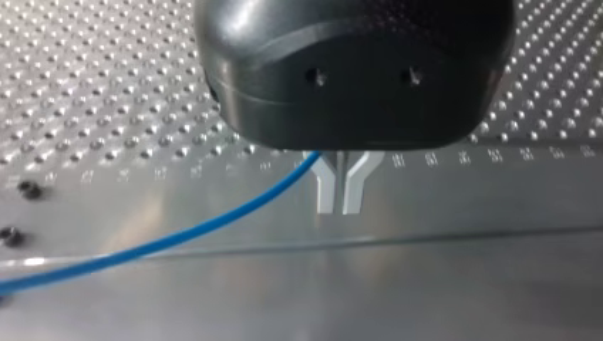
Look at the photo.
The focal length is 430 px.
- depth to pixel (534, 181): 252 mm.
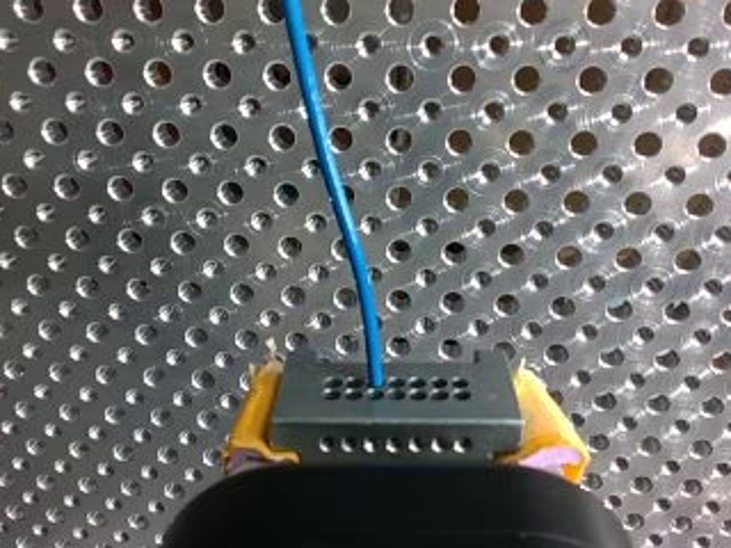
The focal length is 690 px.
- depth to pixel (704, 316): 245 mm.
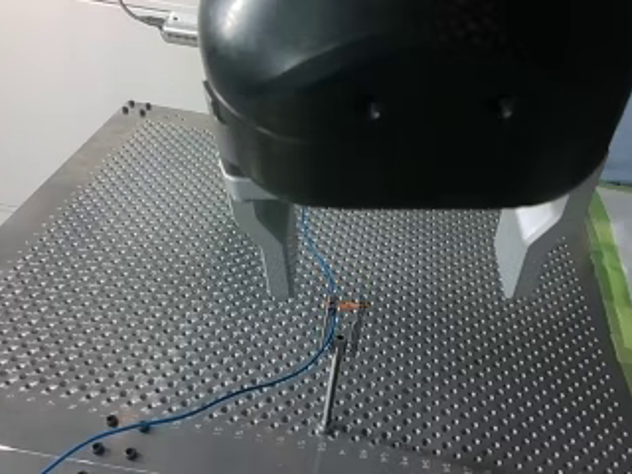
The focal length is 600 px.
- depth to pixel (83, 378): 611 mm.
